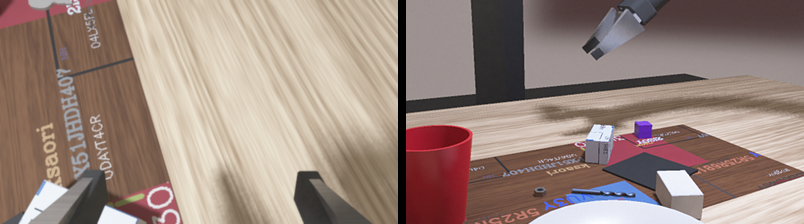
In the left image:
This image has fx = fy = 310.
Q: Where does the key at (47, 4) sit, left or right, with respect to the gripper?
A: Left.
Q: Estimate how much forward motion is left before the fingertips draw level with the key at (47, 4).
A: 0.259 metres.
